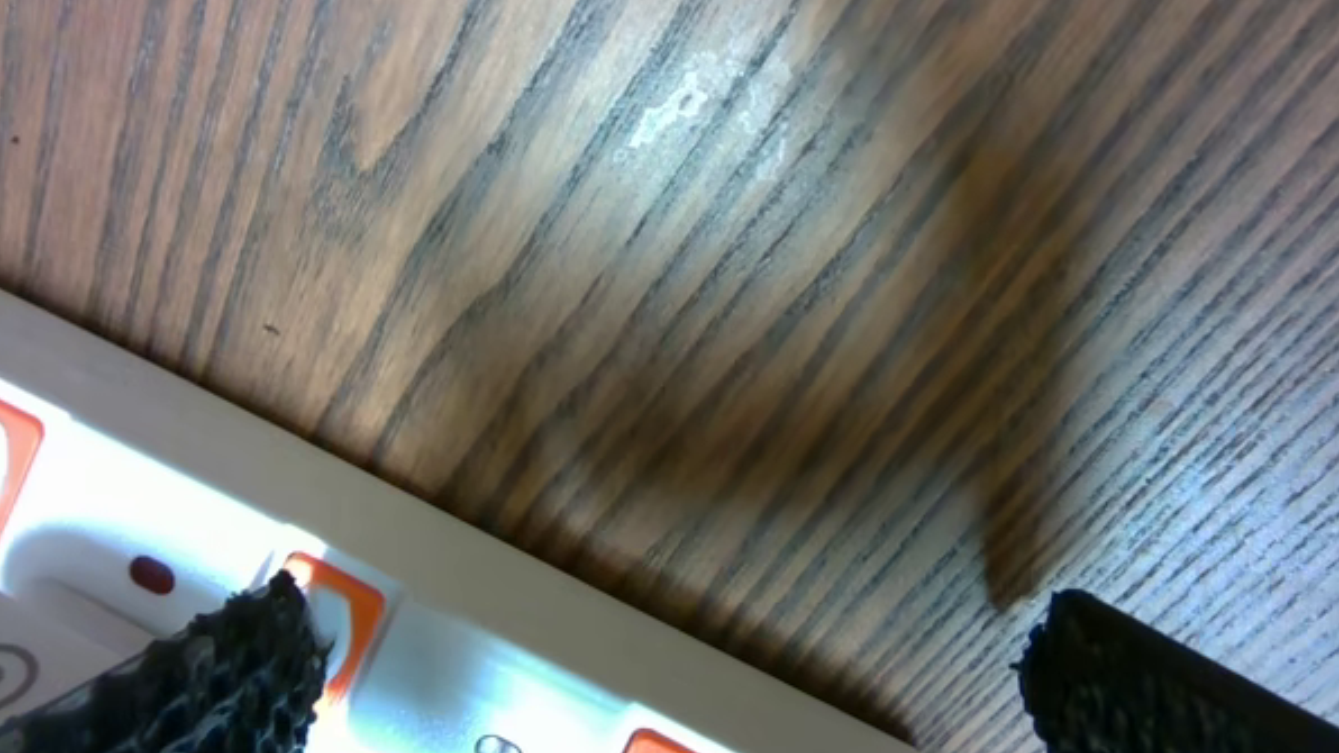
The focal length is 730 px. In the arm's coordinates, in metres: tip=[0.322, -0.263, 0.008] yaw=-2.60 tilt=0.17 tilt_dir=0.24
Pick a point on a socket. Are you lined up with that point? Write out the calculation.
Socket: at (495, 628)
Where the gripper would land: (708, 544)
Gap right in the image: about -0.027 m
Gap up in the image: about -0.005 m
Image right, in the arm's axes = (cos(yaw), sin(yaw)) = (cos(-2.60), sin(-2.60)) = (-0.857, -0.516)
Image up, in the arm's axes = (-sin(yaw), cos(yaw)) = (0.516, -0.857)
Move = gap right * image right + gap up * image up = -0.027 * (-0.857, -0.516) + (-0.005) * (0.516, -0.857) = (0.021, 0.018) m
Target = tip + move = (0.322, -0.263) + (0.021, 0.018) = (0.343, -0.245) m
Length of the move = sqrt(0.021^2 + 0.018^2) = 0.028 m
Lined up (within 0.02 m)? 0.028 >= 0.02, so no
